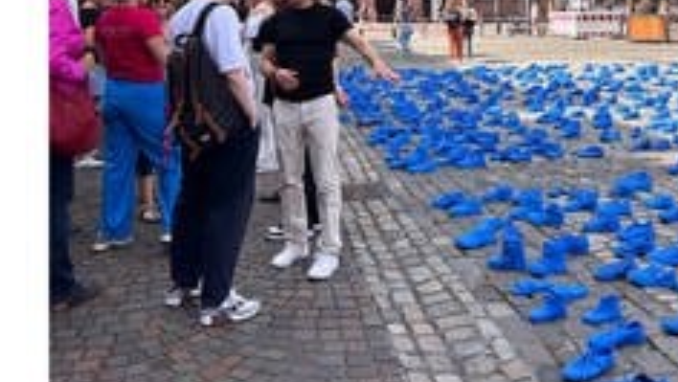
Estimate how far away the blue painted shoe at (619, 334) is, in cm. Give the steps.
Edges: (586, 345), (644, 329)
True size across the view ~ 25.8 cm
Size in the image = sqrt((644 - 586)**2 + (345 - 329)**2) = 60 px
Focal length ~ 950 px
Distance = focal length * true size / size in the image = 950 * 25.8 / 60 = 408.5 cm
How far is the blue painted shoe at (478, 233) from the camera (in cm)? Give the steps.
Edges: (459, 249), (506, 220)
True size across the view ~ 34.8 cm
Size in the image = sqrt((506 - 459)**2 + (249 - 220)**2) = 55 px
Distance = focal length * true size / size in the image = 950 * 34.8 / 55 = 601.1 cm
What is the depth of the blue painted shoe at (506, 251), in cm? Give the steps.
Edges: (510, 225), (510, 271)
True size across the view ~ 26.1 cm
Size in the image = 271 - 225 = 46 px
Distance = focal length * true size / size in the image = 950 * 26.1 / 46 = 539.0 cm
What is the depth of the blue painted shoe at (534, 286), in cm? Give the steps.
Edges: (510, 286), (553, 286)
True size across the view ~ 22.0 cm
Size in the image = 553 - 510 = 43 px
Distance = focal length * true size / size in the image = 950 * 22.0 / 43 = 486.0 cm
